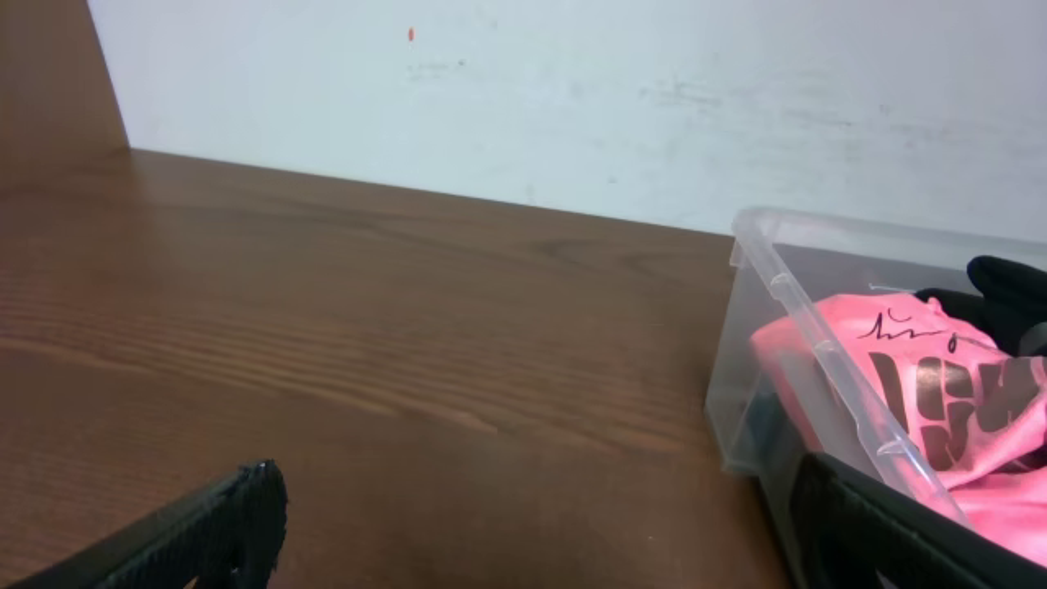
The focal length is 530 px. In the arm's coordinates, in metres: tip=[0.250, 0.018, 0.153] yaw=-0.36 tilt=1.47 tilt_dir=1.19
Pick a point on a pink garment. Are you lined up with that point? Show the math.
Pink garment: at (961, 391)
Going straight down, the gripper lands: below the picture
Gap right in the picture ≈ 0.181 m
Gap up in the picture ≈ 0.094 m
Picture right, in the arm's axes = (cos(yaw), sin(yaw)) = (cos(-0.36), sin(-0.36)) = (0.936, -0.352)
Picture up, in the arm's axes = (-sin(yaw), cos(yaw)) = (0.352, 0.936)
Move = gap right * picture right + gap up * picture up = 0.181 * (0.936, -0.352) + 0.094 * (0.352, 0.936) = (0.203, 0.024) m
Target = tip + move = (0.250, 0.018) + (0.203, 0.024) = (0.453, 0.042) m
Distance to move = sqrt(0.203^2 + 0.024^2) = 0.204 m
Lined up (within 0.02 m)? 0.204 >= 0.02, so no
